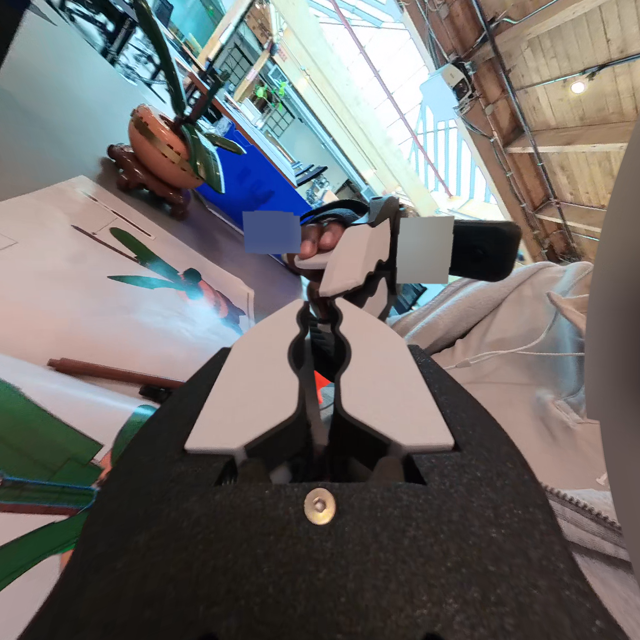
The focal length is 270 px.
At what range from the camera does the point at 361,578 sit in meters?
0.041

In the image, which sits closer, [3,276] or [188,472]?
[188,472]

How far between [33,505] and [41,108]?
0.353 meters

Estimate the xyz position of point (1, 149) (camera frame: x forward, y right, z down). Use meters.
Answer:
(0.182, -0.216, -0.115)

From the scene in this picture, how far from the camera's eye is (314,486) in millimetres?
53

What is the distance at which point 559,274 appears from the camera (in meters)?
0.307

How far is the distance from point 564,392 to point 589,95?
4.252 meters

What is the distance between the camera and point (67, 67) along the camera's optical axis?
0.366 m

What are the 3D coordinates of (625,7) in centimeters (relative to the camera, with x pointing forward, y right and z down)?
(206.6, 235.3, -240.4)

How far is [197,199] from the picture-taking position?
1.343 ft

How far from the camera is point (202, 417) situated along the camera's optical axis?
7.1 centimetres

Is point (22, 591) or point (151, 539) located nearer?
point (151, 539)

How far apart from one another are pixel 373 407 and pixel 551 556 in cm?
4.0

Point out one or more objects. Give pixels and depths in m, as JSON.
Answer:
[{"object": "loose brown rod", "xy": [114, 372], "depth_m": 0.129}, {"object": "table", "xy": [41, 114], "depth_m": 0.245}]

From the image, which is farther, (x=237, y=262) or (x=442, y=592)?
(x=237, y=262)

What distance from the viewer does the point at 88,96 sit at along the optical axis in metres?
0.356

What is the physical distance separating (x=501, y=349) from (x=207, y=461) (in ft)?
0.983

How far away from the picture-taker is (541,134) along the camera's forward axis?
3.448m
